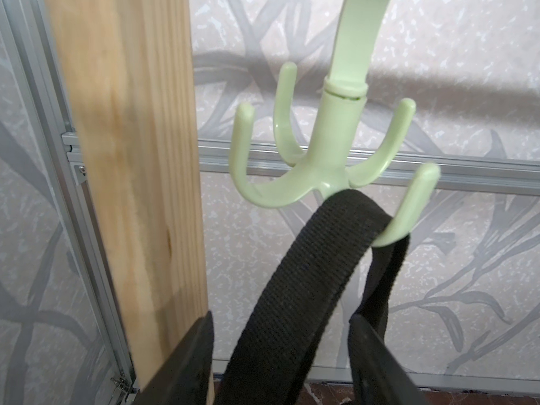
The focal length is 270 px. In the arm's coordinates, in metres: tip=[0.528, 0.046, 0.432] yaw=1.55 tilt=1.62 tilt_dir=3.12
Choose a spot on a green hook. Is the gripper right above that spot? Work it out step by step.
Green hook: at (335, 135)
Going straight down, the gripper lands at: (281, 329)
Error right in the image ≈ 0.015 m
Error up in the image ≈ 0.024 m
Image right, in the arm's axes = (cos(yaw), sin(yaw)) = (cos(1.55), sin(1.55)) = (0.021, 1.000)
Image up, in the arm's axes = (-sin(yaw), cos(yaw)) = (-1.000, 0.021)
Move = error right × image right + error up × image up = 0.015 × (0.021, 1.000) + 0.024 × (-1.000, 0.021) = (-0.024, 0.016) m
Target = tip + move = (0.528, 0.046) + (-0.024, 0.016) = (0.504, 0.062) m
Distance to move = √((-0.024)² + 0.016²) = 0.029 m
Lined up (within 0.02 m)? 0.029 ≥ 0.02, so no
